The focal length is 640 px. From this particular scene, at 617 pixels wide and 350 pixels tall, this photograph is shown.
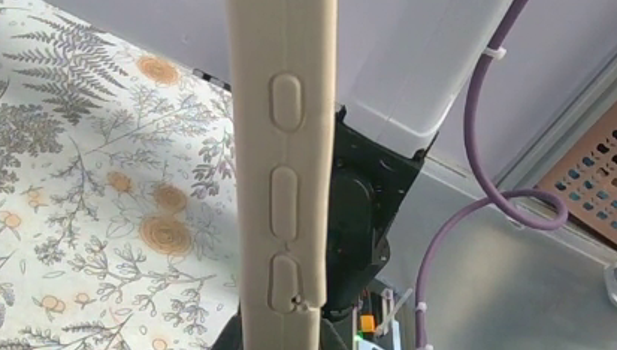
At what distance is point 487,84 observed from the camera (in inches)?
28.92

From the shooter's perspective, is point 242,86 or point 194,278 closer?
point 242,86

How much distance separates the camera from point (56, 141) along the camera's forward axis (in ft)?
1.56

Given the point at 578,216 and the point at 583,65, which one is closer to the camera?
the point at 583,65

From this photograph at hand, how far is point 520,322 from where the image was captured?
23.63 inches

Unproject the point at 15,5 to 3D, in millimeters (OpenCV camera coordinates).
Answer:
(-260, -149, 582)

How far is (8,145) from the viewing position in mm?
449

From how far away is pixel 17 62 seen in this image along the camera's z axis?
523 mm

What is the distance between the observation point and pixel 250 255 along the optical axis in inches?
3.67

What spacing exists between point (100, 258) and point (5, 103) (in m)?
0.15

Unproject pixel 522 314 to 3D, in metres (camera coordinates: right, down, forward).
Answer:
(0.207, 0.136, 0.614)

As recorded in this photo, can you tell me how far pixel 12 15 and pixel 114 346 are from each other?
1.126 ft

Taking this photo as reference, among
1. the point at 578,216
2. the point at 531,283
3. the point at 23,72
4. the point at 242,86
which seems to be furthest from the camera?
the point at 578,216

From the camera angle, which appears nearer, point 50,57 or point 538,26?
point 50,57

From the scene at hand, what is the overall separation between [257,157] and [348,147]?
304 mm

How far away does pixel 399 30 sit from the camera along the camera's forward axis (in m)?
0.36

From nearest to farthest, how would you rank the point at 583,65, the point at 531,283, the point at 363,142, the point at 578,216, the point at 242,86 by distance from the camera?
the point at 242,86 → the point at 363,142 → the point at 531,283 → the point at 583,65 → the point at 578,216

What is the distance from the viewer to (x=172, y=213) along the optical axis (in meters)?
0.48

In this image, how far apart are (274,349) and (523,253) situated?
659 millimetres

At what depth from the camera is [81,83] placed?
545 millimetres

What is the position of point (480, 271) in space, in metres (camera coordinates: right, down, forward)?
(0.170, 0.096, 0.635)

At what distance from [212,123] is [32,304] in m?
0.27

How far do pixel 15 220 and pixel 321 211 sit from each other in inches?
14.40
